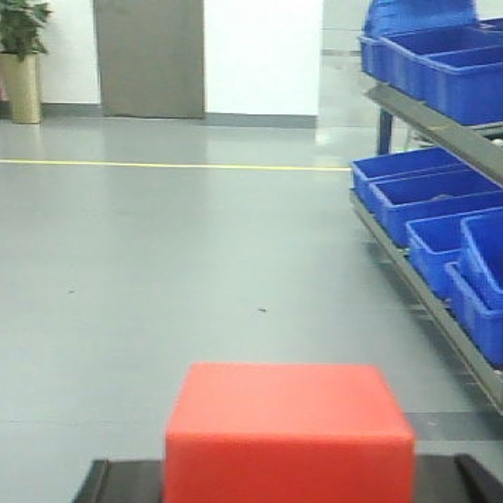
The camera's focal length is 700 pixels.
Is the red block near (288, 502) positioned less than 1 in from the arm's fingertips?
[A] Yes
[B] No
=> A
